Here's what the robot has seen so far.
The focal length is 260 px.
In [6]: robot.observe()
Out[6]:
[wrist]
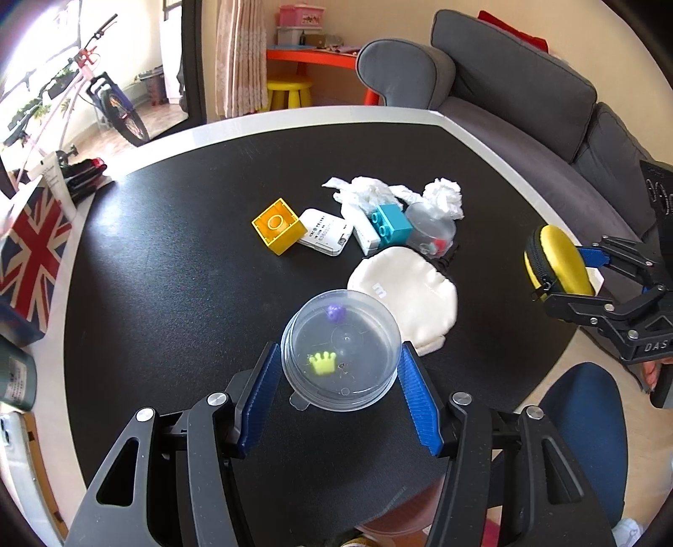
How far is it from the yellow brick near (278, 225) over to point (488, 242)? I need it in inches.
approximately 8.9 inches
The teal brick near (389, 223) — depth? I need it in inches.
approximately 7.9 inches
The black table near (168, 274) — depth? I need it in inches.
approximately 7.2 inches
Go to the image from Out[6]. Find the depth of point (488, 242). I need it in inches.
approximately 10.1 inches
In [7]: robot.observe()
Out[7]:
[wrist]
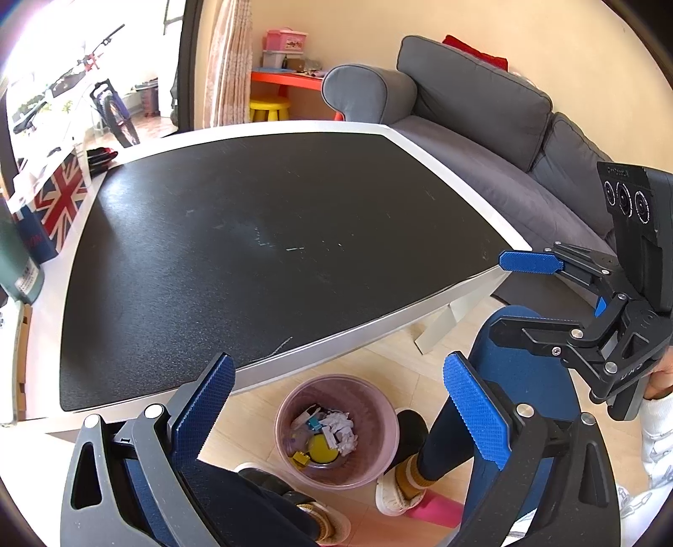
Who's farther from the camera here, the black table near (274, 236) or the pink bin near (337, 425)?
the pink bin
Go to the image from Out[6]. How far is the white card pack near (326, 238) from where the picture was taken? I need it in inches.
approximately 8.4 inches
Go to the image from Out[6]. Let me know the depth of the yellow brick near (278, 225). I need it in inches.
approximately 7.6 inches
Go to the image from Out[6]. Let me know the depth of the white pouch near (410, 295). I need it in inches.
approximately 7.2 inches
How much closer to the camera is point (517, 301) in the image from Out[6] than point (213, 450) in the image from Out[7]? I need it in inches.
9.7 inches
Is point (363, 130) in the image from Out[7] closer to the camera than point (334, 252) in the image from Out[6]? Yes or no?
no
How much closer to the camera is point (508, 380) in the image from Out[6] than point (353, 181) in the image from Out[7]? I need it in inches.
8.4 inches
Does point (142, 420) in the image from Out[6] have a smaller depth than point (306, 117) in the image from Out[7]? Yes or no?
yes
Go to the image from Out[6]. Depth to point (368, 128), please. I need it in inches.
approximately 14.5 inches
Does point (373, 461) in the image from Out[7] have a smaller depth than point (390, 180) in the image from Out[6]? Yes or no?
no
